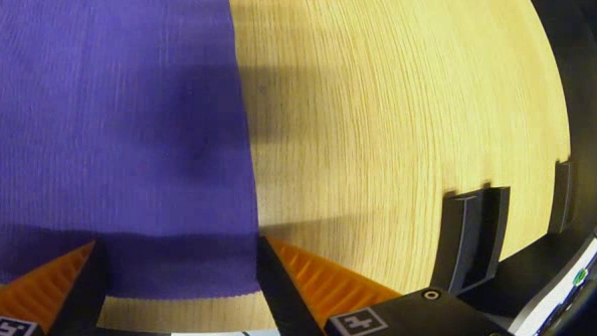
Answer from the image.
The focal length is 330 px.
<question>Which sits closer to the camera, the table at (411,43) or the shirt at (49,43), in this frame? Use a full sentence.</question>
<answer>Between the shirt at (49,43) and the table at (411,43), the nearer to the camera turns out to be the shirt.</answer>
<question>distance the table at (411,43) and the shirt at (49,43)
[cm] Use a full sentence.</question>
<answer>The segment joining the table at (411,43) and the shirt at (49,43) has a length of 20.7 cm.</answer>
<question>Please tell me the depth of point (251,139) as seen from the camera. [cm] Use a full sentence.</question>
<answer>The z-distance from the camera to point (251,139) is 14.7 cm.</answer>
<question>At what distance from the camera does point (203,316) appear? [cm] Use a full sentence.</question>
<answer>The camera is separated from point (203,316) by 14.5 cm.</answer>
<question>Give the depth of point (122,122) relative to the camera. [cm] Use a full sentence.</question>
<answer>Along the camera's viewing axis, point (122,122) is 12.3 cm out.</answer>
